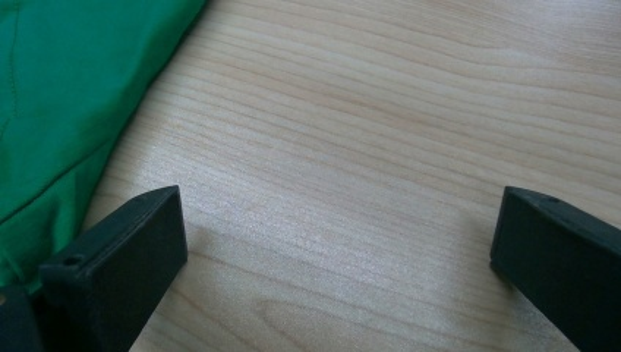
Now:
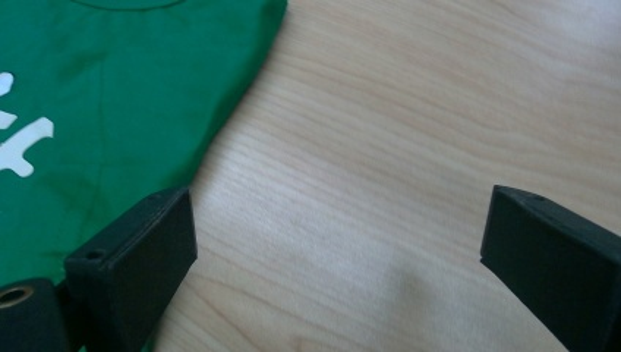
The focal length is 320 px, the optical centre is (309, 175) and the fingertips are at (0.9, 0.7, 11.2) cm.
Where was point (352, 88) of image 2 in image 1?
[314, 20]
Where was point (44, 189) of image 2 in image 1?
out of view
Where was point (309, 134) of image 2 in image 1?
[267, 70]
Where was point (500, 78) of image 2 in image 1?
out of view
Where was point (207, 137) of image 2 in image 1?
[140, 77]
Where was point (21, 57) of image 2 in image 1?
out of view
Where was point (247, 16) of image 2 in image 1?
out of view
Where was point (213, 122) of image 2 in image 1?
[146, 60]
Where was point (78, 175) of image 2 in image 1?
out of view
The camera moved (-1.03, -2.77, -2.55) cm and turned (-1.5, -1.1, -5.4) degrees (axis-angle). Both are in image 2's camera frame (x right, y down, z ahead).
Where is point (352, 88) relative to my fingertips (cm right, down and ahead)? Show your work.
In image 1: (314, 20)
Lens distortion: small
Without the rotation = (314, 20) rotated by (1.5, 1.1, 5.4) degrees = (335, 11)
Shift in y = 11 − 88 = -77 px
Pixels from centre = 11 − 175 = -164 px
Depth = (focal length × move down − pixels from centre × move ahead) / shift = (320 × (-2.77) − (-164) × (-2.55)) / (-77) = (-886.4 − 418.2) / (-77) = -1304.6 / (-77) = 16.9 cm
Right of the camera = (x − centre x) × depth / focal length = (352 − 309) × 16.9 / 320 = 2.3 cm
Down from the camera = (y − centre y) × depth / focal length = (88 − 175) × 16.9 / 320 = -4.6 cm
From the fingertips = (right, down, depth) − fingertips = (2.3, -4.6, 16.9) − (0.9, 0.7, 11.2) = (1.4, -5.3, 5.7) cm
Is that point where the fingertips would close? no
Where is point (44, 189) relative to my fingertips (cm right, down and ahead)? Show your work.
In image 1: out of view, so can't triangulate
Depth ≈ 13.6 cm
Right of the camera = (x − centre x) × depth / focal length = (44 − 309) × 13.6 / 320 = -11.3 cm
Down from the camera = (y − centre y) × depth / focal length = (189 − 175) × 13.6 / 320 = 0.6 cm
From the fingertips = (right, down, depth) − fingertips = (-11.3, 0.6, 13.6) − (0.9, 0.7, 11.2) = (-12.2, -0.1, 2.4) cm
Is that point where the fingertips would close? no
